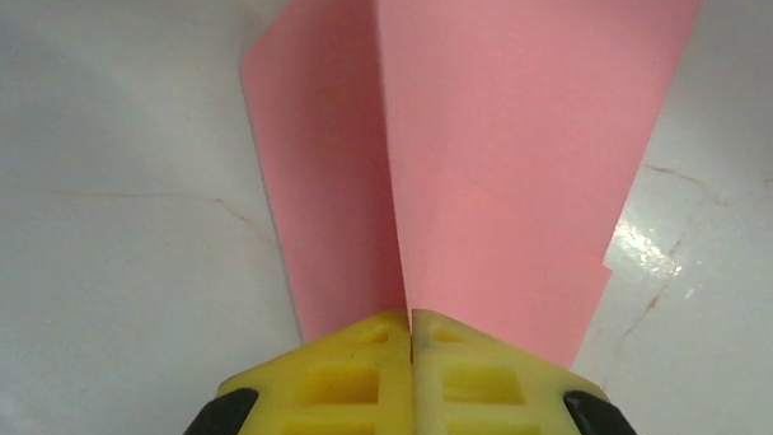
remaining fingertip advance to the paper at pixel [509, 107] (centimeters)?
4.8
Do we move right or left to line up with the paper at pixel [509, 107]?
right
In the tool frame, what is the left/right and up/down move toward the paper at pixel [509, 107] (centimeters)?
2.4 right and 2.8 up
